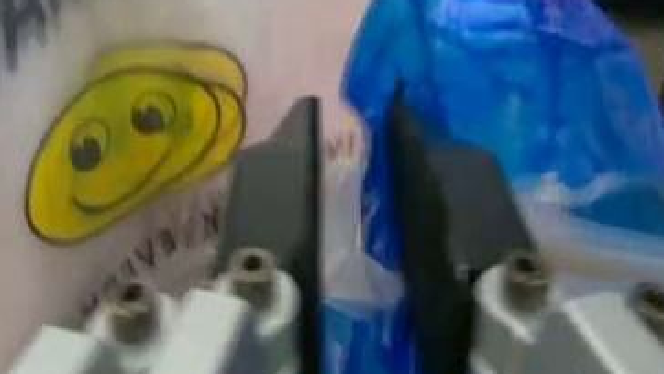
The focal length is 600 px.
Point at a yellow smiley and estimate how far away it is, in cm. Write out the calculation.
Location: (156, 118)
Edges: (30, 180), (243, 70)
Size in the image = √((243 - 30)² + (180 - 70)²) = 240 px
Real size ≈ 11.3 cm
Distance from the camera = focal length × real size / size in the image = 600 × 11.3 / 240 = 28.2 cm
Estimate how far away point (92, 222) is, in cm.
29.8
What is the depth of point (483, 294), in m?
0.090
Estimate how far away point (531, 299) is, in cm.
8.8
